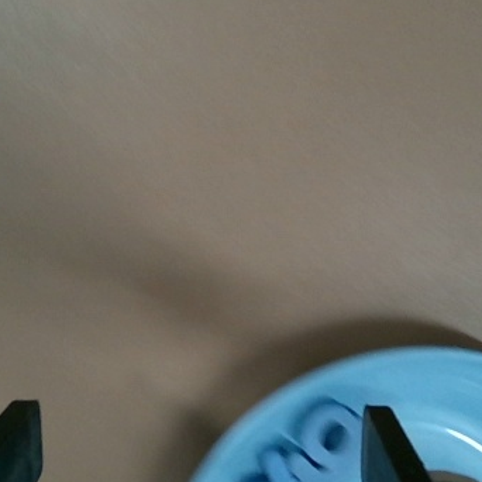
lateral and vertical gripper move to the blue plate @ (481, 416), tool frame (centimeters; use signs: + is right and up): [11.0, -2.2]
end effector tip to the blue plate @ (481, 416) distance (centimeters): 12.6
